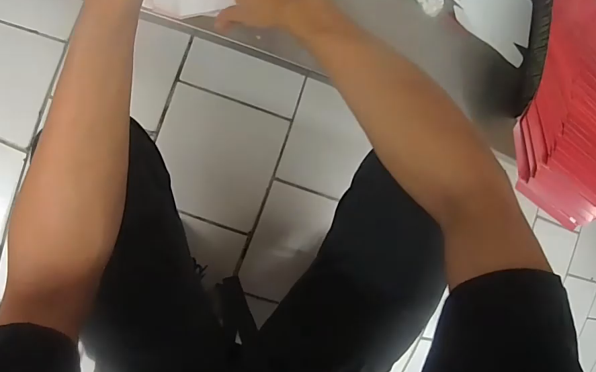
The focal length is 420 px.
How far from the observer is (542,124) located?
48.6 cm

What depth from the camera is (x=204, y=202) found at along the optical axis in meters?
0.670

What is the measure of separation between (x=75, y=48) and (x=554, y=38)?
0.574m

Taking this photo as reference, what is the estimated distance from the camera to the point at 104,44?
220 millimetres

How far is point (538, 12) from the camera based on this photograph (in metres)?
0.593

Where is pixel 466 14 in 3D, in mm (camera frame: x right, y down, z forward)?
(275, -245, 564)

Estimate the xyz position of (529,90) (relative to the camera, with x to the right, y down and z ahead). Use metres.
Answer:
(0.393, -0.134, 0.599)

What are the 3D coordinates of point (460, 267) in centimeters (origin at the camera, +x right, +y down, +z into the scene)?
(11.4, 5.8, 26.8)

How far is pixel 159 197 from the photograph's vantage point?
1.251ft

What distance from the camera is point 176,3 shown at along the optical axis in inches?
17.71

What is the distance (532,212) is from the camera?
2.750ft

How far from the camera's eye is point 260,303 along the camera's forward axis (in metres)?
0.697

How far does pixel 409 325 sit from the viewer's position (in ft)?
1.345
